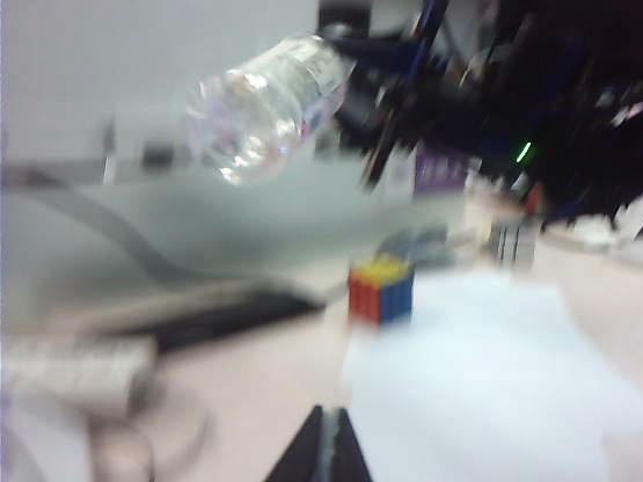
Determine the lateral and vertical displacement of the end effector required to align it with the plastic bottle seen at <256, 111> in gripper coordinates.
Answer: Left: 6.8 centimetres; down: 2.5 centimetres.
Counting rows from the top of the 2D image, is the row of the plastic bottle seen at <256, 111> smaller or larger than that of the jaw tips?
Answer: Smaller.
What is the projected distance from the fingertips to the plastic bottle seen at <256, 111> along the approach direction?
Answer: 23.9 centimetres.
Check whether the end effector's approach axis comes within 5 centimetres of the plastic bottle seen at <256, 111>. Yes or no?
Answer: No.
